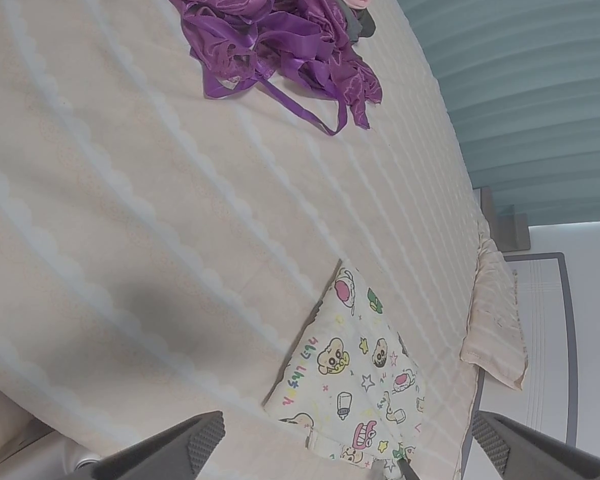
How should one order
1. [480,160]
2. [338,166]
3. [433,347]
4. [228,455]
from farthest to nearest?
1. [480,160]
2. [433,347]
3. [338,166]
4. [228,455]

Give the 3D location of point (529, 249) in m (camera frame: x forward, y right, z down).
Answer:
(1.261, 1.407, -0.001)

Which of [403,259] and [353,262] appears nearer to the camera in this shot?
[353,262]

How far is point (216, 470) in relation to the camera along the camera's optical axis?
0.641ft

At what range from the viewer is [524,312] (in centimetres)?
98.3

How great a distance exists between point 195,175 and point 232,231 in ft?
0.21

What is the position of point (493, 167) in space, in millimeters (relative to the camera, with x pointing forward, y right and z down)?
(1347, 1156, -497)

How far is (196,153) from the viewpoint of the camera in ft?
0.83

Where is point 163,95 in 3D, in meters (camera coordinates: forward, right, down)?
(0.235, -0.133, -0.141)

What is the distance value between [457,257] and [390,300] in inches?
20.35

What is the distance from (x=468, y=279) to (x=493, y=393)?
1.768ft

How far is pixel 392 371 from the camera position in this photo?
1.179 ft

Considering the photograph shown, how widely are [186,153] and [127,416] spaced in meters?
0.23

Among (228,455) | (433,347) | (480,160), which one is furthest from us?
(480,160)

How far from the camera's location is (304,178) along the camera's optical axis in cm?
34.6

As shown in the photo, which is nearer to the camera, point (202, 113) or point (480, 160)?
point (202, 113)

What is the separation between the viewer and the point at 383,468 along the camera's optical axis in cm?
35.7

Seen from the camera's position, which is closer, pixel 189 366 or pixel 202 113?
pixel 189 366

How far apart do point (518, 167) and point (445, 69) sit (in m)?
0.72

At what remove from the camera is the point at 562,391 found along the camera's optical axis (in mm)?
610

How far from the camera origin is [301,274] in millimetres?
316

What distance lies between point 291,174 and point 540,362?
1278 mm

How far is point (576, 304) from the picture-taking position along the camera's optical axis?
83.0 centimetres
